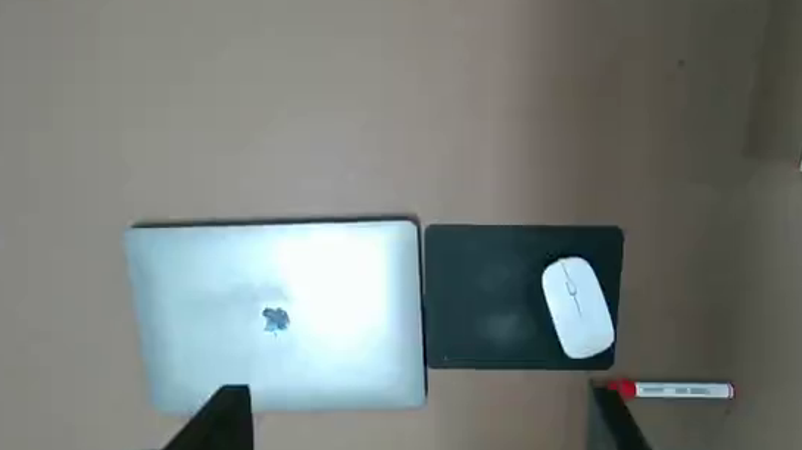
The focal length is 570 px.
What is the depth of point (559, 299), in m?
0.589
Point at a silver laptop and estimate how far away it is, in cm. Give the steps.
Pixel: (302, 312)
Opposite edges: (139, 321), (420, 313)
Apparent size = √((420 − 139)² + (321 − 313)²) = 281 px
Real size ≈ 30.3 cm
Depth = focal length × real size ÷ apparent size = 570 × 30.3 ÷ 281 = 61.5 cm
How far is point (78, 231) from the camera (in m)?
0.596
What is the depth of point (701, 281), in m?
0.609
